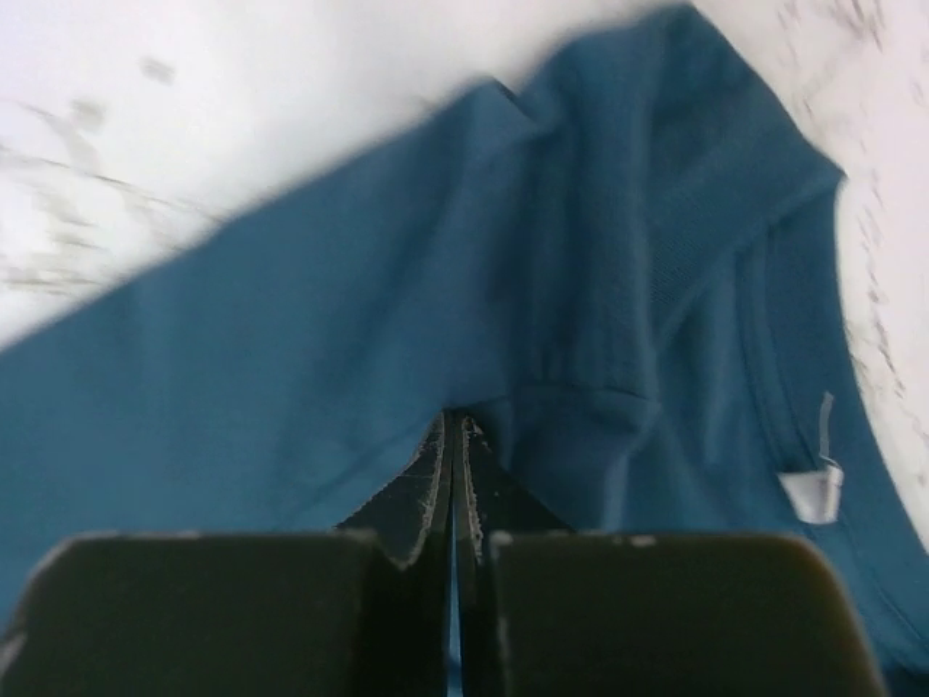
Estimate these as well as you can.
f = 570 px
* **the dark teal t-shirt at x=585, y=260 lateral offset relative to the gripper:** right: 35 mm
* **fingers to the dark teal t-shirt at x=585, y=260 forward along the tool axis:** 35 mm
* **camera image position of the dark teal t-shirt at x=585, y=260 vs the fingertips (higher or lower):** higher
